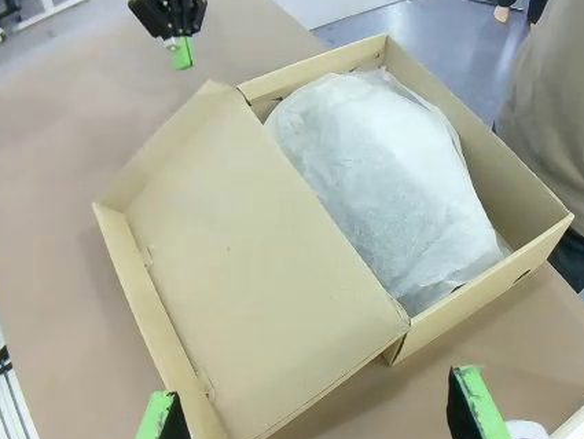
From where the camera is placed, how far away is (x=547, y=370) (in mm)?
433

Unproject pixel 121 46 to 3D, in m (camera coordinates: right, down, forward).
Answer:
(-0.315, -0.319, 0.853)

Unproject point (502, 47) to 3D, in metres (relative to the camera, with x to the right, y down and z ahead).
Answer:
(0.867, -0.719, 1.878)

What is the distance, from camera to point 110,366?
52.0cm

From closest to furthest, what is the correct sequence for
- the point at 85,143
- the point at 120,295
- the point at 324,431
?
the point at 324,431
the point at 120,295
the point at 85,143

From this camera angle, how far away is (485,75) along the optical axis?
5.921ft

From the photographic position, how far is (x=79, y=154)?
71.4 cm

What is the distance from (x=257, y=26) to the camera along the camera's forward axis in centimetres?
79.7

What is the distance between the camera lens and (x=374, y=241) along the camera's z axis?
0.457m

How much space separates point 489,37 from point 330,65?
170.8 cm

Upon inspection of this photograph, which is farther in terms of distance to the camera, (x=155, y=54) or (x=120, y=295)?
(x=155, y=54)

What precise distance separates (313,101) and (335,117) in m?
0.031

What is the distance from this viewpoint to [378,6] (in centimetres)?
203.8

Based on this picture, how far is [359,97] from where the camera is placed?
0.500 metres

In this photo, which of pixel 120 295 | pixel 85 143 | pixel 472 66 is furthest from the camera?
pixel 472 66

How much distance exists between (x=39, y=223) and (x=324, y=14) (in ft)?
5.632

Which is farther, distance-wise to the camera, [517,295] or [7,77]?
[7,77]

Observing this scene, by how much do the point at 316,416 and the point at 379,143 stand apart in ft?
0.879

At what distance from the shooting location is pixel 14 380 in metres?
0.652

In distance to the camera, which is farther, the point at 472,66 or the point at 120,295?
the point at 472,66

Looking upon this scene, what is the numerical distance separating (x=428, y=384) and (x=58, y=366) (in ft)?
1.355

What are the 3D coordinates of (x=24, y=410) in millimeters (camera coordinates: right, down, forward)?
(-394, 275, 625)

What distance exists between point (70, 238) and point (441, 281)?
47.5 cm
